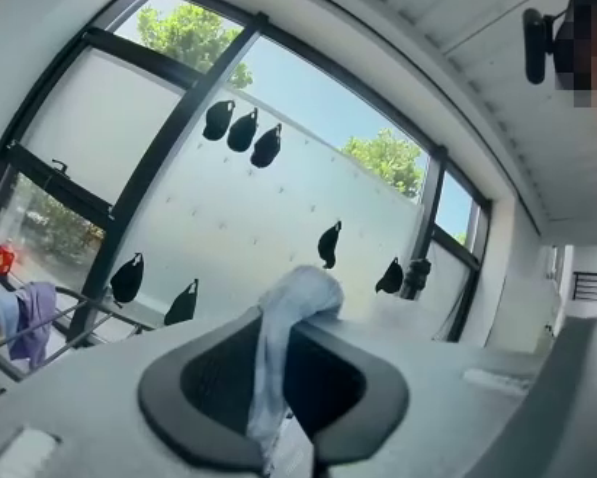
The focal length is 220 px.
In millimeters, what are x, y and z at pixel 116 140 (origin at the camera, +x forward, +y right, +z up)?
(771, -873, 455)

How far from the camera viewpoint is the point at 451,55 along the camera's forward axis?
3.439 feet

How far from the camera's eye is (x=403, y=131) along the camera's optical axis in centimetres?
150.2

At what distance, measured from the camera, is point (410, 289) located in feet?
2.595

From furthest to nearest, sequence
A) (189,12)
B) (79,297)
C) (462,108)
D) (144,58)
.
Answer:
(462,108)
(189,12)
(144,58)
(79,297)

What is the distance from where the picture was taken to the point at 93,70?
65.8cm

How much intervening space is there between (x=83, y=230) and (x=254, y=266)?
35.20 inches

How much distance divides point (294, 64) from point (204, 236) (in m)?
1.205

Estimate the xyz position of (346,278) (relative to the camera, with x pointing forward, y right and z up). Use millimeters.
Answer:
(1350, 291, -240)

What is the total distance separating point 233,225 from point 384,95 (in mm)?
1375

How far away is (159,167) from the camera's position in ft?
2.725

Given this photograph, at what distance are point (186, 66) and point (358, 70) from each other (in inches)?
42.93

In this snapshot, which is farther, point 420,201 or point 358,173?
point 420,201

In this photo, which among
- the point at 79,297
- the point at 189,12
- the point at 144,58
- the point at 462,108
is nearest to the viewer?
the point at 79,297

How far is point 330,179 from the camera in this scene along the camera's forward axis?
1.267m

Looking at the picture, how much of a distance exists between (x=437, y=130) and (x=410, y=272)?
4.264 ft

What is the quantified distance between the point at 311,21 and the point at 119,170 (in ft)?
4.488

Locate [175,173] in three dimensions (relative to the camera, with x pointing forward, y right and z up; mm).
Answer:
(942, -609, 313)

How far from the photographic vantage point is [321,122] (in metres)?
1.234

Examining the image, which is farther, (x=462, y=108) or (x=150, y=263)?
(x=462, y=108)

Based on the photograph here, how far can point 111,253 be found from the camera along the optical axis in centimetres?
77.4

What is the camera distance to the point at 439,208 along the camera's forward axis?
66.98 inches

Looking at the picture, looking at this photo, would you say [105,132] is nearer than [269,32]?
Yes
